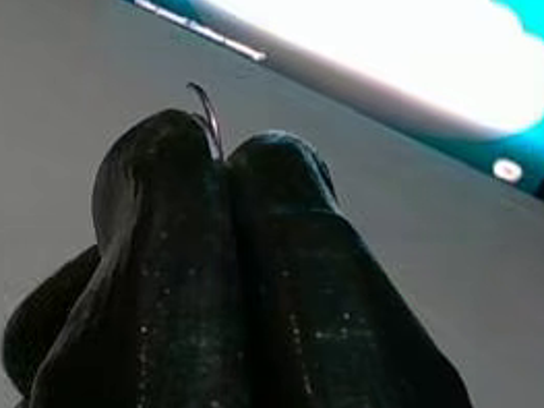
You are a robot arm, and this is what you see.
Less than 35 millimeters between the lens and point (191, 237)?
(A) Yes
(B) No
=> (B)
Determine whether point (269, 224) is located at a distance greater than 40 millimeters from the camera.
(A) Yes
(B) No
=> (A)
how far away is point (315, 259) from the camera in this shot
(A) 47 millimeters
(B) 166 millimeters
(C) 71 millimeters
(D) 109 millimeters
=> (C)
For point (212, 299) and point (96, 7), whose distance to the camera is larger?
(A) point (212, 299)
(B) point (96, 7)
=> (B)
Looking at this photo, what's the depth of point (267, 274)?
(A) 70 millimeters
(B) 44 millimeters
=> (A)
